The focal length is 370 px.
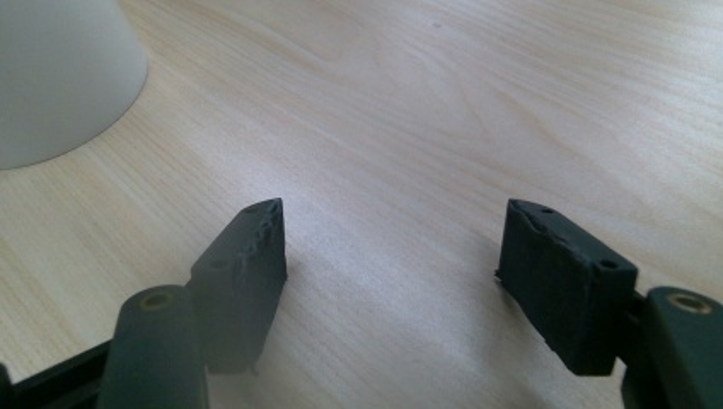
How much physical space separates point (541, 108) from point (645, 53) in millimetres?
59

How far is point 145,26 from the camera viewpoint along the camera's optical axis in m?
0.167

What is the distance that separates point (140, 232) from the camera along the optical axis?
114 millimetres

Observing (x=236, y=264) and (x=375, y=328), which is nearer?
(x=236, y=264)

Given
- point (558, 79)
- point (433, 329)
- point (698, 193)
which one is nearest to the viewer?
point (433, 329)

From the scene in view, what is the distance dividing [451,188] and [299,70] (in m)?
0.079

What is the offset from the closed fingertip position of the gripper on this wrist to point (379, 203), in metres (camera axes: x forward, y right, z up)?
(0.006, -0.003, 0.009)

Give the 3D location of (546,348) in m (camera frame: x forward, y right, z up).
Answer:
(0.096, 0.049, -0.037)

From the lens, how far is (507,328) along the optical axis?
9.9cm

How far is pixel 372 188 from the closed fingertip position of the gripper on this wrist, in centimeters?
1.7

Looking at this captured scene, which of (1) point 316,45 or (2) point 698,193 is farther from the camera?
(1) point 316,45

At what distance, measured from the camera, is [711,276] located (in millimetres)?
105

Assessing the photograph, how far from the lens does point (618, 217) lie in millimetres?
115

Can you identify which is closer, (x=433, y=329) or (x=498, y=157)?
(x=433, y=329)

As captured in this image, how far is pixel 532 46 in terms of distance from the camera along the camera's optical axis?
15.6 cm

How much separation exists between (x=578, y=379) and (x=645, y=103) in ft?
0.357

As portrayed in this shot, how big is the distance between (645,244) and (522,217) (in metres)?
0.059

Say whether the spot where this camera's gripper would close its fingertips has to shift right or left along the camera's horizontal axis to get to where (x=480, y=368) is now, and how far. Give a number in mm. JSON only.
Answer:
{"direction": "right", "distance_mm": 22}

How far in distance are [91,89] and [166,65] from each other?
36mm

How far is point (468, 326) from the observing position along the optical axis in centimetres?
9.9

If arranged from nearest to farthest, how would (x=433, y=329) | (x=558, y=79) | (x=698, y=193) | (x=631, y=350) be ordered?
(x=631, y=350) → (x=433, y=329) → (x=698, y=193) → (x=558, y=79)

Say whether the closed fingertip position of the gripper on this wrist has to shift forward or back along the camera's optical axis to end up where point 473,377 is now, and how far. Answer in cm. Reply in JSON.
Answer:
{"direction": "back", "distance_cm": 1.9}

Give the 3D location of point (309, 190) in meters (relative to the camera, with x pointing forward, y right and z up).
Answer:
(0.121, -0.017, 0.005)

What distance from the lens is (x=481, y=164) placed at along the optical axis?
0.413ft

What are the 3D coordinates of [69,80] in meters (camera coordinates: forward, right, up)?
(0.118, -0.093, 0.040)

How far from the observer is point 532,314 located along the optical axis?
3.13 inches

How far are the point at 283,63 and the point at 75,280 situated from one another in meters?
0.106
